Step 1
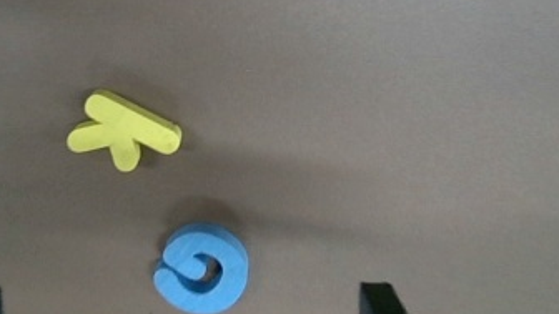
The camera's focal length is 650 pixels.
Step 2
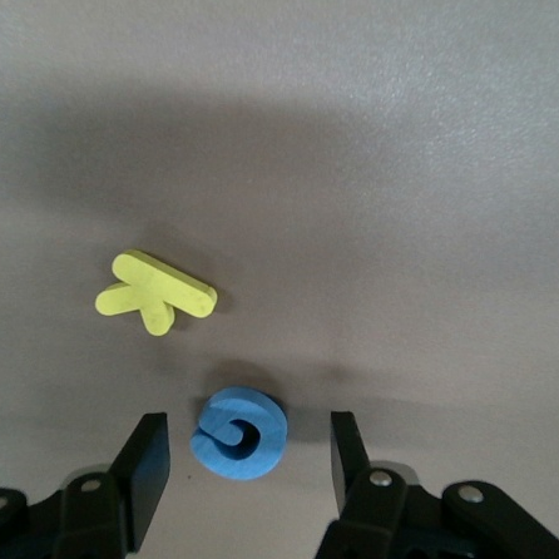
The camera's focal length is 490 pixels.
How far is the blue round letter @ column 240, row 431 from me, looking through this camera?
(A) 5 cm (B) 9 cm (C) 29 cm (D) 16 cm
(D)

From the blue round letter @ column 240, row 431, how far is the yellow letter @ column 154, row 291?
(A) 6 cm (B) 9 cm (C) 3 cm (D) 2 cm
(A)

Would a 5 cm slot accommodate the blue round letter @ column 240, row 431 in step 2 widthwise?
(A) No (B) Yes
(B)

